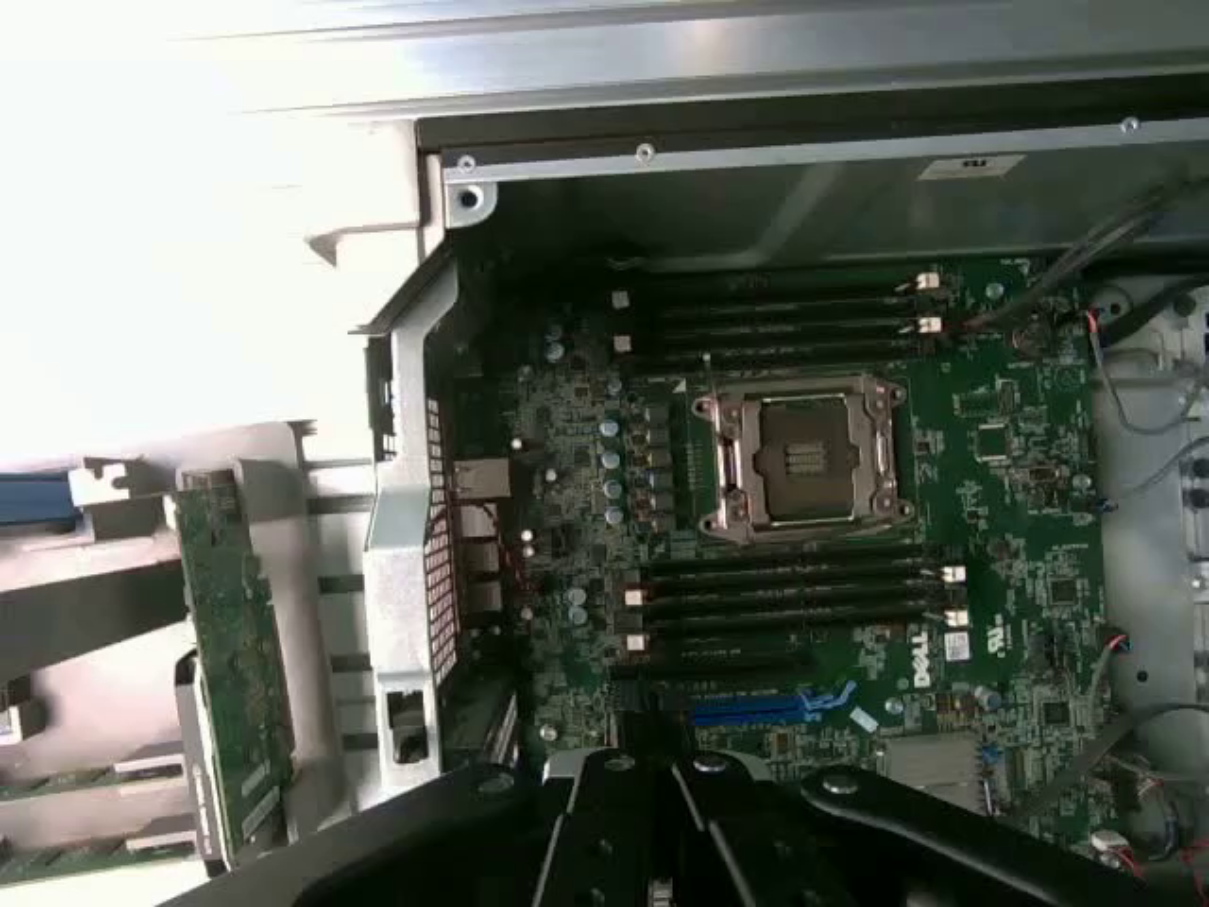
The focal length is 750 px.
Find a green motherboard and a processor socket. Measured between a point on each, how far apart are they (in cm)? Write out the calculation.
Green motherboard: pixel (903, 628), depth ≈ 35.5 cm
Processor socket: pixel (803, 448), depth ≈ 35.3 cm
Gap in the image plane ≈ 9.9 cm
Depth gap = 35.5 - 35.3 = 0.2 cm
Total distance = √(gap in the image plane² + depth gap²) = √(9.9² + 0.2²) = 9.9 cm
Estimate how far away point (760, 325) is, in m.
0.355
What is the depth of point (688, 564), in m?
0.353
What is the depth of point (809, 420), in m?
0.354
